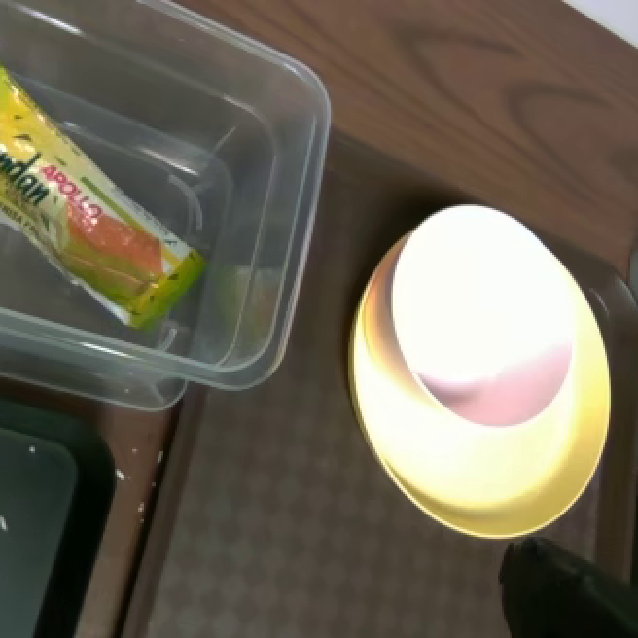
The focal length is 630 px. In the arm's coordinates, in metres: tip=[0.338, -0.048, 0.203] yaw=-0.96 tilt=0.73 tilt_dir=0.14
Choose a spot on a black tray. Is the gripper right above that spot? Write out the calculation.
Black tray: pixel (45, 485)
Spot straight below the gripper: (53, 501)
Gap right in the image ≈ -0.004 m
Gap up in the image ≈ 0.006 m
Image right, in the arm's axes = (cos(yaw), sin(yaw)) = (cos(-0.96), sin(-0.96)) = (0.574, -0.819)
Image up, in the arm's axes = (-sin(yaw), cos(yaw)) = (0.819, 0.574)
Move = gap right · image right + gap up · image up = -0.004 · (0.574, -0.819) + 0.006 · (0.819, 0.574) = (0.003, 0.007) m
Target = tip + move = (0.338, -0.048) + (0.003, 0.007) = (0.341, -0.041) m
Distance to move = √(0.003² + 0.007²) = 0.008 m
Lined up (within 0.02 m)? 0.008 < 0.02, so yes
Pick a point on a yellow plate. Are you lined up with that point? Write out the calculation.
Yellow plate: pixel (495, 477)
Spot straight below the gripper: (53, 501)
Gap right in the image ≈ 0.251 m
Gap up in the image ≈ 0.012 m
Image right, in the arm's axes = (cos(yaw), sin(yaw)) = (cos(-0.96), sin(-0.96)) = (0.574, -0.819)
Image up, in the arm's axes = (-sin(yaw), cos(yaw)) = (0.819, 0.574)
Move = gap right · image right + gap up · image up = 0.251 · (0.574, -0.819) + 0.012 · (0.819, 0.574) = (0.154, -0.199) m
Target = tip + move = (0.338, -0.048) + (0.154, -0.199) = (0.492, -0.247) m
Distance to move = √(0.154² + (-0.199)²) = 0.252 m
Lined up (within 0.02 m)? 0.252 ≥ 0.02, so no
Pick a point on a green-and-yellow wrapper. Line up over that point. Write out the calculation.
Green-and-yellow wrapper: pixel (102, 240)
Spot straight below the gripper: (53, 501)
Gap right in the image ≈ 0.012 m
Gap up in the image ≈ 0.120 m
Image right, in the arm's axes = (cos(yaw), sin(yaw)) = (cos(-0.96), sin(-0.96)) = (0.574, -0.819)
Image up, in the arm's axes = (-sin(yaw), cos(yaw)) = (0.819, 0.574)
Move = gap right · image right + gap up · image up = 0.012 · (0.574, -0.819) + 0.120 · (0.819, 0.574) = (0.105, 0.059) m
Target = tip + move = (0.338, -0.048) + (0.105, 0.059) = (0.443, 0.011) m
Distance to move = √(0.105² + 0.059²) = 0.120 m
Lined up before moving (within 0.02 m)? 0.120 ≥ 0.02, so no
